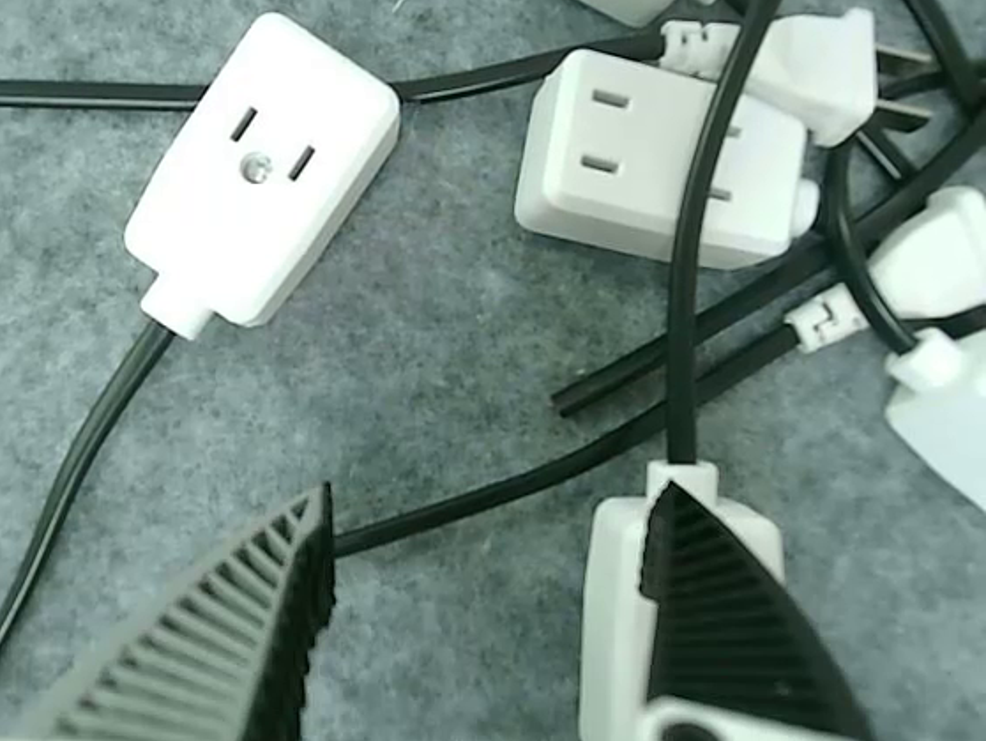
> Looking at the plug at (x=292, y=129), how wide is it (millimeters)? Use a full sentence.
The physical width of the plug at (x=292, y=129) comes out to 26 mm.
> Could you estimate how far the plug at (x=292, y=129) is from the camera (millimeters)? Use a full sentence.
The z-distance from the camera to the plug at (x=292, y=129) is 117 mm.
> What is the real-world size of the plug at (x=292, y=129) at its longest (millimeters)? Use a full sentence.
The real-world length of the plug at (x=292, y=129) comes to approximately 47 mm.
